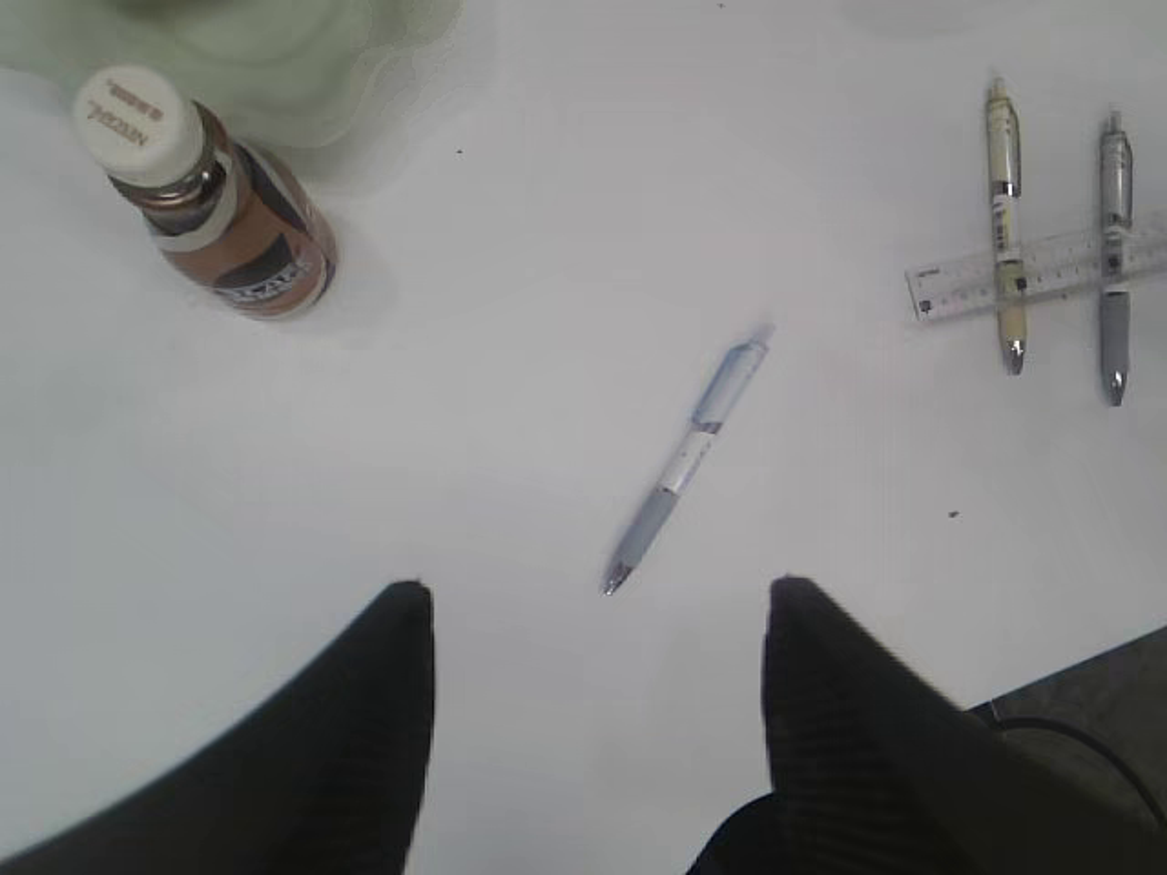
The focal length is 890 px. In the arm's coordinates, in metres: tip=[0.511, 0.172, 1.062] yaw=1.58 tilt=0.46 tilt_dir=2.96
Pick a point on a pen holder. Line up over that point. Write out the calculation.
Pen holder: pixel (285, 68)
Where the gripper would land: (533, 532)
Gap right in the image ~ -0.118 m
Gap up in the image ~ 0.216 m
Image right, in the arm's axes = (cos(yaw), sin(yaw)) = (cos(1.58), sin(1.58)) = (-0.009, 1.000)
Image up, in the arm's axes = (-sin(yaw), cos(yaw)) = (-1.000, -0.009)
Move = gap right * image right + gap up * image up = -0.118 * (-0.009, 1.000) + 0.216 * (-1.000, -0.009) = (-0.215, -0.120) m
Goal = tip + move = (0.511, 0.172) + (-0.215, -0.120) = (0.296, 0.052) m
Distance to move = sqrt((-0.215)**2 + (-0.120)**2) = 0.246 m
Lined up already (within 0.02 m)? 0.246 >= 0.02, so no
